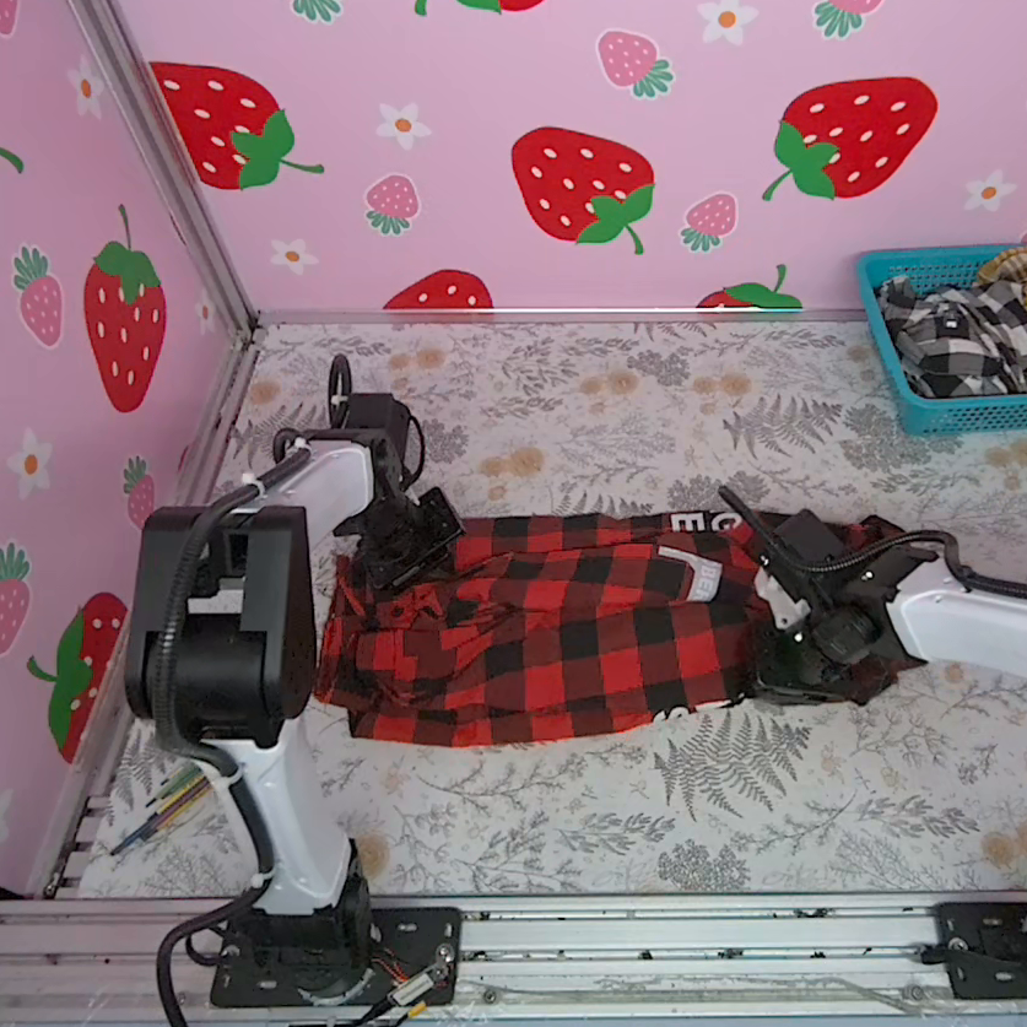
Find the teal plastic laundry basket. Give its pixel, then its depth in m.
(977, 336), 1.086 m
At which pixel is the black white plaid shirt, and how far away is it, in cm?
(952, 341), 106.9 cm
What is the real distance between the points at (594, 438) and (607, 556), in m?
0.20
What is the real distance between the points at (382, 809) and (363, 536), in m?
0.26
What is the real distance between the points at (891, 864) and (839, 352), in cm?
62.6
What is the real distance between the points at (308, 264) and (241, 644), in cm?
78.5
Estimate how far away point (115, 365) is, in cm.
97.3
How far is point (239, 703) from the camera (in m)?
0.51
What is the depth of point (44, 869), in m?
0.85
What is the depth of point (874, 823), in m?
0.82
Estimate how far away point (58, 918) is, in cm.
78.7
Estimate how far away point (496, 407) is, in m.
1.14
